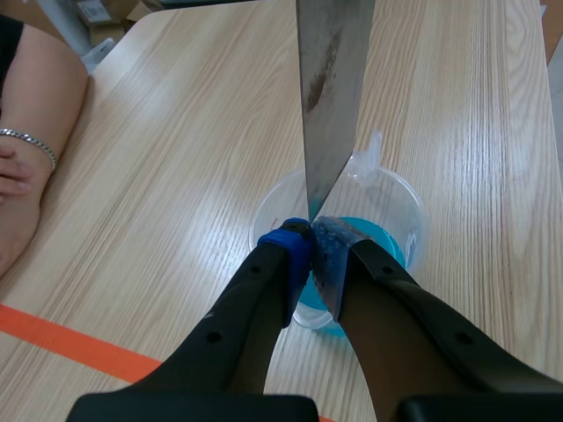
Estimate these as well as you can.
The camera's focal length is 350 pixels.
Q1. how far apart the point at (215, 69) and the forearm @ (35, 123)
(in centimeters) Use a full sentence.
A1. The vector from the point at (215, 69) to the forearm @ (35, 123) has a length of 22 cm.

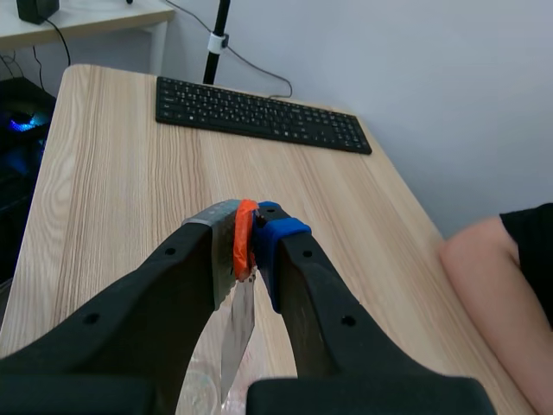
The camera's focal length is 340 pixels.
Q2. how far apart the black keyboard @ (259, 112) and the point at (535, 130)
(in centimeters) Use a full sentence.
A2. The vector from the black keyboard @ (259, 112) to the point at (535, 130) has a length of 52 cm.

